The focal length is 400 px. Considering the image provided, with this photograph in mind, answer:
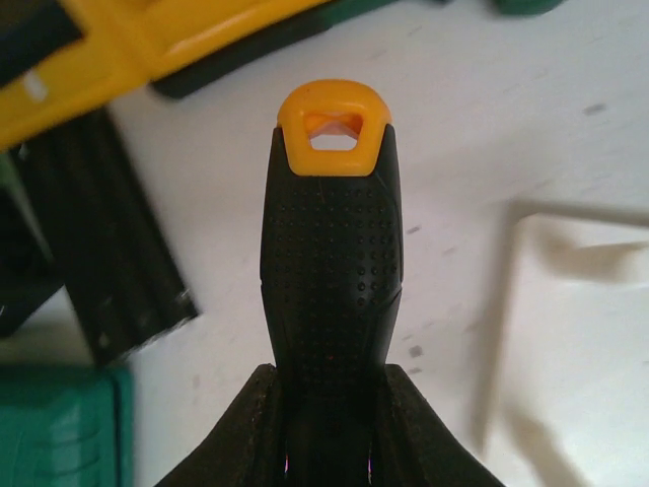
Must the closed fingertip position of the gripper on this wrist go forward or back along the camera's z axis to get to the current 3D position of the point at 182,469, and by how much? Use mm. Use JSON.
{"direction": "back", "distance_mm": 43}

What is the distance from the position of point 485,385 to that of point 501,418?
0.053ft

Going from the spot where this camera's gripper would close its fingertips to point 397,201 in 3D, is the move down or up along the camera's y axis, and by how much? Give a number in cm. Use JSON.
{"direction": "up", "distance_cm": 4.4}

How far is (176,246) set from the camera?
22.5cm

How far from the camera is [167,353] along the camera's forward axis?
224 mm

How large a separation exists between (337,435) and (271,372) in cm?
1.9

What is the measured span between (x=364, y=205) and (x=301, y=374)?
3.8 cm

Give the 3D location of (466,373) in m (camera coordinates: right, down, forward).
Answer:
(0.066, 0.061, 0.190)

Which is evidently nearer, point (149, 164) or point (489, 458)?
point (489, 458)

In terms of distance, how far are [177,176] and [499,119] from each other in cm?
17.4

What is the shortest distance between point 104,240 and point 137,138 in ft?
0.209

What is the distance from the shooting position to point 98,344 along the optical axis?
0.213 meters

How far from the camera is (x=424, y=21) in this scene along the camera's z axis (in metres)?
0.200

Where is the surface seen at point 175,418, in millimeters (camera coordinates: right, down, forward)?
(-88, 96, 222)

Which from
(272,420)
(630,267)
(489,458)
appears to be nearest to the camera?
(272,420)

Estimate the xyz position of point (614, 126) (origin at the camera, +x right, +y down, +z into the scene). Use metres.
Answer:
(0.131, -0.056, 0.180)

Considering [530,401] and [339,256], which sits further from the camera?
[530,401]

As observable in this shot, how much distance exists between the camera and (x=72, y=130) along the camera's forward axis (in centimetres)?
22.4

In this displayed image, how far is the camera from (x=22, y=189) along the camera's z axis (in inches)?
8.87

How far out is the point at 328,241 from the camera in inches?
3.27

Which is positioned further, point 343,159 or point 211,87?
point 211,87

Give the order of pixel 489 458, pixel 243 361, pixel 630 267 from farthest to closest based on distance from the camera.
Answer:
1. pixel 243 361
2. pixel 489 458
3. pixel 630 267

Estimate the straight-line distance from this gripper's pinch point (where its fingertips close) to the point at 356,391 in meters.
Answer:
0.016

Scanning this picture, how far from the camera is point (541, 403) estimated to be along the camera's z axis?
0.176m

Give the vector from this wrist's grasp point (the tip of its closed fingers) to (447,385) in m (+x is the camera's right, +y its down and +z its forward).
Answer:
(0.056, 0.033, 0.097)

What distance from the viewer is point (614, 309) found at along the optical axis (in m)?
0.167

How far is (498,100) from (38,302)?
28.3 centimetres
